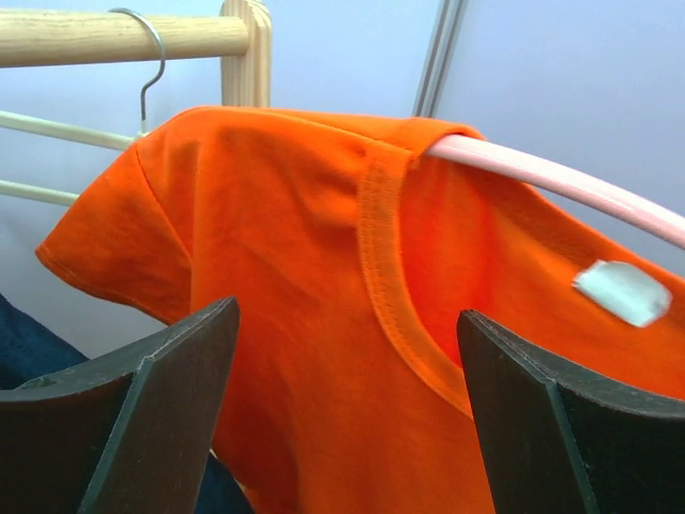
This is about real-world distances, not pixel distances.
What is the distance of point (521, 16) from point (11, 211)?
0.686 meters

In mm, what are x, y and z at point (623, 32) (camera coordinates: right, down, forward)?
(336, -279, 506)

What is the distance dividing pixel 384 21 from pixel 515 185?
56.2cm

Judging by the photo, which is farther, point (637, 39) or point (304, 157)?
point (637, 39)

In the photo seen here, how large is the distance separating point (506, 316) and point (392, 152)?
7.7 centimetres

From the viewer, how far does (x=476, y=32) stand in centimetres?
63.9

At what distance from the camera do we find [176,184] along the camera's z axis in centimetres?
18.9

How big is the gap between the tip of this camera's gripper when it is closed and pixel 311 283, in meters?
0.032

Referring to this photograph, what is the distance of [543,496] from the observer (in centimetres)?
8.2

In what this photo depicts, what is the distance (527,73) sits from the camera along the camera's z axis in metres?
0.602

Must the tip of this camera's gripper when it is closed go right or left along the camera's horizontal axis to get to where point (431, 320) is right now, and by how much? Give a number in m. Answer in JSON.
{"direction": "right", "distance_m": 0.034}

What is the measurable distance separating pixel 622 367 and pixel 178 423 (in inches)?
5.72

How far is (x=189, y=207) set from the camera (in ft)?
0.622

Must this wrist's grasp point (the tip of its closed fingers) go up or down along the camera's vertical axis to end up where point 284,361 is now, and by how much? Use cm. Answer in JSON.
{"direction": "down", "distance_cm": 2.9}

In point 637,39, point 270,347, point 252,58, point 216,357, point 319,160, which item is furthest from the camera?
point 637,39

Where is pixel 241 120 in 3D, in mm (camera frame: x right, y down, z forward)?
(-42, -55, 164)

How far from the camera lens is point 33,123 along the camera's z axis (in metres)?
0.313

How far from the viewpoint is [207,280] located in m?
0.191

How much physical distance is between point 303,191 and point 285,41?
0.453 meters

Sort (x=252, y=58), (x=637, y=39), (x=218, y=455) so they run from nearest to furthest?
(x=218, y=455) → (x=252, y=58) → (x=637, y=39)

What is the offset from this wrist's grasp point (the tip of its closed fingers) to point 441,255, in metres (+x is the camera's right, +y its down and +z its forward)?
(0.036, -0.021, 0.011)

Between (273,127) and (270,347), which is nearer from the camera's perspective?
(273,127)

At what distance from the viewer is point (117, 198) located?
202 mm

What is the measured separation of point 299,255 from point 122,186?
0.098m

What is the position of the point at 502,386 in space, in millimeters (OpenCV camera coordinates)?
(38, 31, 103)

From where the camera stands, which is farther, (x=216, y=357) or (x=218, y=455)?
(x=218, y=455)

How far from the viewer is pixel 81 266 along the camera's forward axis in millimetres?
218
